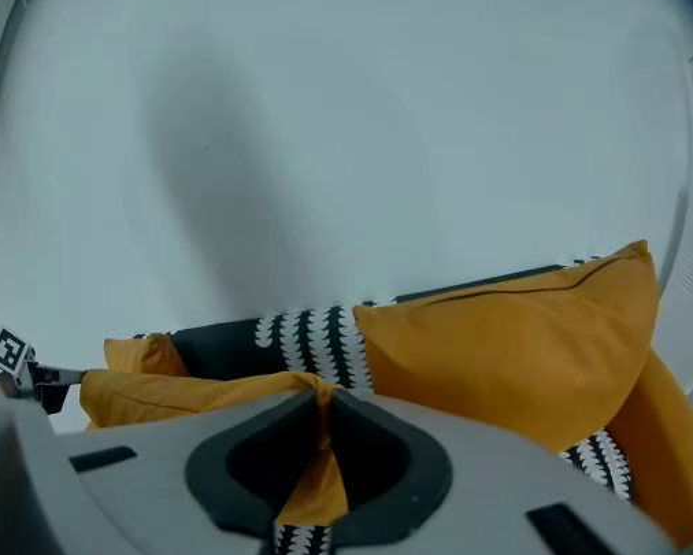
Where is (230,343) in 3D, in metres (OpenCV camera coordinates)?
(-0.279, 0.160, 0.440)

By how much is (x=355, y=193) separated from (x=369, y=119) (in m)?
0.112

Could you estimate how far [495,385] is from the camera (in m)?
0.175

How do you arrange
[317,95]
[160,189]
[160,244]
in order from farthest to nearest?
[160,244] > [160,189] > [317,95]

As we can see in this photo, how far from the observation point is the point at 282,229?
1.149ft

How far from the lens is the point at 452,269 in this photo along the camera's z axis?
13.99 inches

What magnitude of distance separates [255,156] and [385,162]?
0.680 ft

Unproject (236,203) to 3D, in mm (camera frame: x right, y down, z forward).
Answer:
(-198, -137, 332)

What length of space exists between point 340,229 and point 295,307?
0.198 metres

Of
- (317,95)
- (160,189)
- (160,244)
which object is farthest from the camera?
(160,244)

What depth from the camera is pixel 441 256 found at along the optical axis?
1.139 ft

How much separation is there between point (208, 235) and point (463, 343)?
1.529 ft

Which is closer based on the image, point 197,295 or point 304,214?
point 304,214

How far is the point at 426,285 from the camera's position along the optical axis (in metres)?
0.375

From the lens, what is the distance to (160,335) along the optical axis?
0.380m

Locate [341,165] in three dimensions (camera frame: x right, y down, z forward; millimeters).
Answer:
(-5, -170, 293)

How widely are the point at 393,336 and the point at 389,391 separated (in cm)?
6.3

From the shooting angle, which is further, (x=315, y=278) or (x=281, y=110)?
(x=315, y=278)

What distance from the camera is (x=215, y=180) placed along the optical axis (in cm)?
31.3

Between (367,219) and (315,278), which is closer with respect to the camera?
(367,219)

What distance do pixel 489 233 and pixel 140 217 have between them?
2.463 ft

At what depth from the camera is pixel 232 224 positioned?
1.157ft

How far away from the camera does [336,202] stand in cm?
32.1
